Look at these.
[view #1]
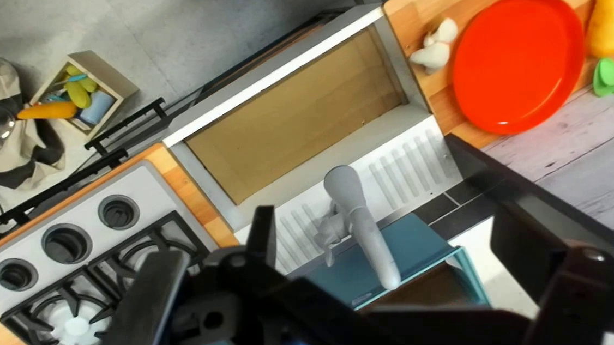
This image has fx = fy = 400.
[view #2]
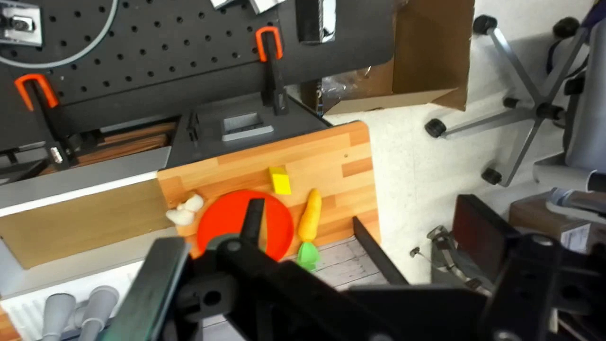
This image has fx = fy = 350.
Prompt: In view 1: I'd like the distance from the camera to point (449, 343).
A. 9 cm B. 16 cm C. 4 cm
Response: A

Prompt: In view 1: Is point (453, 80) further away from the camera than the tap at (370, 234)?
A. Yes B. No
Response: A

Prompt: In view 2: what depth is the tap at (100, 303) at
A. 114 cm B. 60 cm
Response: B

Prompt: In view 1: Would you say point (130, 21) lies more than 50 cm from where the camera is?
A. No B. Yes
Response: B

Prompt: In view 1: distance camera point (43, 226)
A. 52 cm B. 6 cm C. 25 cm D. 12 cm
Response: A

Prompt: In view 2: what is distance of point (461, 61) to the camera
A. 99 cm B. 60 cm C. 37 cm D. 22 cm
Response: A

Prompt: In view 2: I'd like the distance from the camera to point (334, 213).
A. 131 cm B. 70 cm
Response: B

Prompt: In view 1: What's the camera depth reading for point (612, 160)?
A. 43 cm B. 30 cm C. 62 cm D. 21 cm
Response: A

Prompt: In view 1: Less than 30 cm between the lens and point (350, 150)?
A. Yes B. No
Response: B

